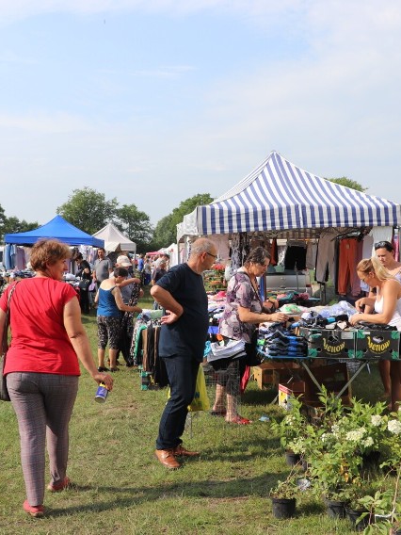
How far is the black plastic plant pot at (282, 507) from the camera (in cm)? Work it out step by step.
Edges: (271, 508), (296, 508)
Actual span ≈ 15.6 cm
Span in pixels = 296 - 271 = 25 px
Focal length ≈ 630 px
Depth = focal length · actual span / span in pixels = 630 · 15.6 / 25 = 393.1 cm
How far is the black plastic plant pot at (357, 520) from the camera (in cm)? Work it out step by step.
Edges: (347, 515), (370, 515)
Actual span ≈ 14.1 cm
Span in pixels = 370 - 347 = 23 px
Depth = focal length · actual span / span in pixels = 630 · 14.1 / 23 = 386.2 cm
